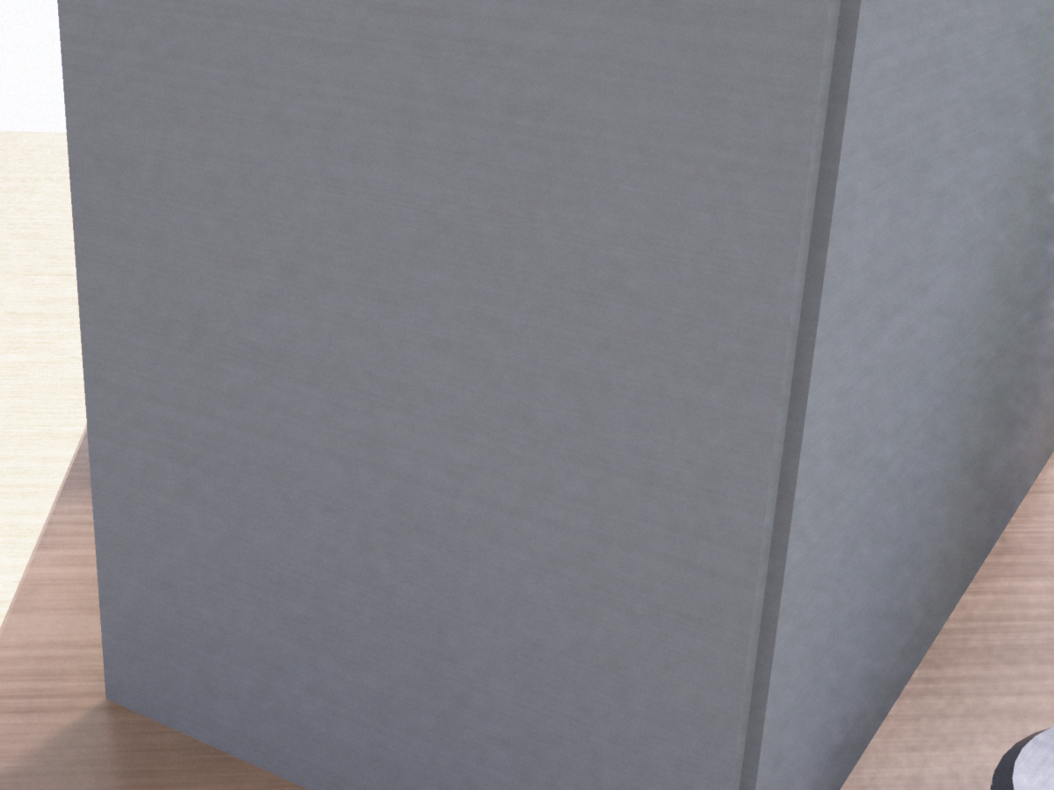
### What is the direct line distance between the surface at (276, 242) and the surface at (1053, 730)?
about 218 mm

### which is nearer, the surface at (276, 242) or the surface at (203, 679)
the surface at (276, 242)

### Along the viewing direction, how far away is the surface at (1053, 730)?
about 346 mm

